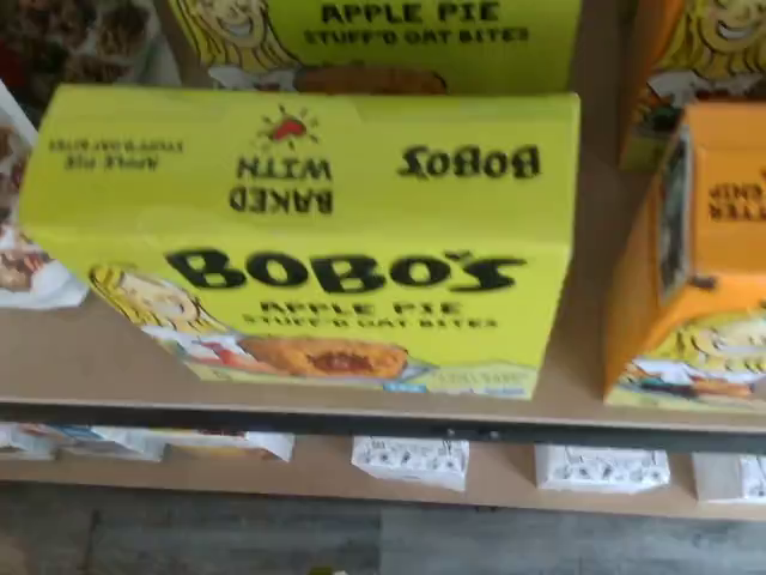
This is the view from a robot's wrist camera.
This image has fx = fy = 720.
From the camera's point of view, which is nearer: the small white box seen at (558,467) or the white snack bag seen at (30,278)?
The white snack bag
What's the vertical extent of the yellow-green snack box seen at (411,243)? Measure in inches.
6.0 inches
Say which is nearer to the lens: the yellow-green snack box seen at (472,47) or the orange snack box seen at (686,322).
The orange snack box
